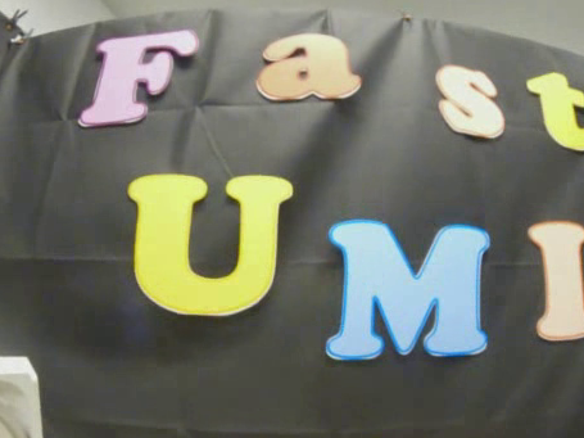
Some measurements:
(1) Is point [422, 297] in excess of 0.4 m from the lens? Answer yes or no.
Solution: Yes.
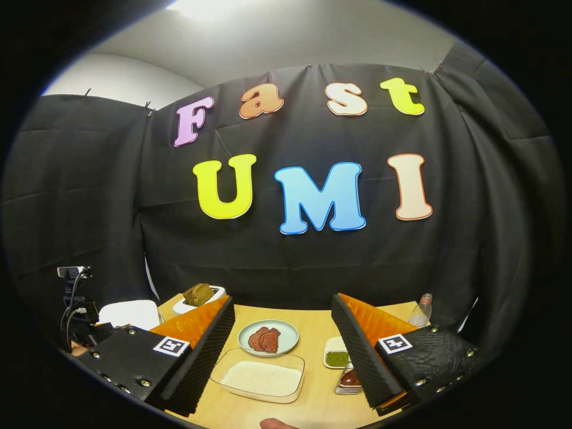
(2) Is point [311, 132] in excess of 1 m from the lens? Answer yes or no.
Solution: No.
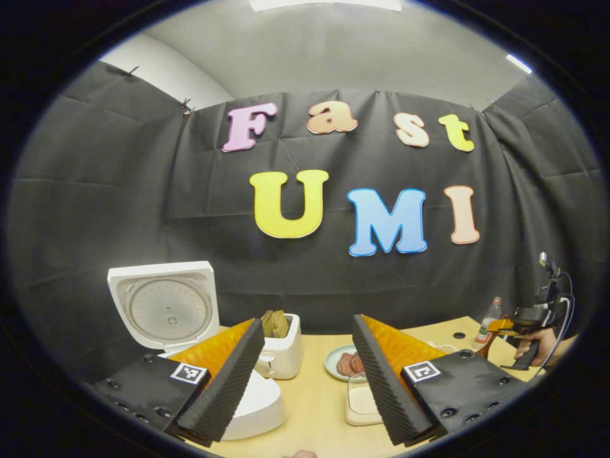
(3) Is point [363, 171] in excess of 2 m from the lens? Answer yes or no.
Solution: No.
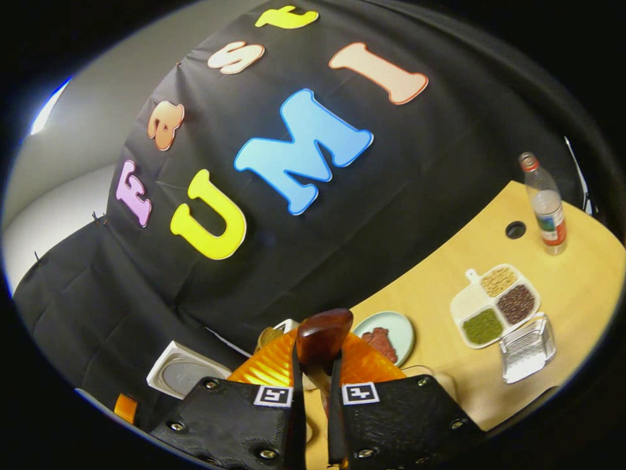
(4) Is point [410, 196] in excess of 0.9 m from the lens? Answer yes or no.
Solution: No.
